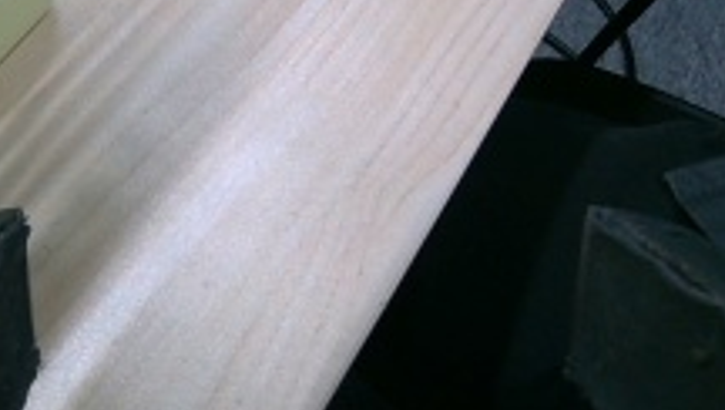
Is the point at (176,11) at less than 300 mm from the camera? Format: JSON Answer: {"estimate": true}
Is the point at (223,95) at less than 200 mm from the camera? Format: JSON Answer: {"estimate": true}
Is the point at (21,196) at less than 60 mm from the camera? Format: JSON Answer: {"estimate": false}
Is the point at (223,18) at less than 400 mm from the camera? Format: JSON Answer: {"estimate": true}
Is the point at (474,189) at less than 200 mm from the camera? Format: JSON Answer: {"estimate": false}
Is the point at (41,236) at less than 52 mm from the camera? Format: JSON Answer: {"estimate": false}
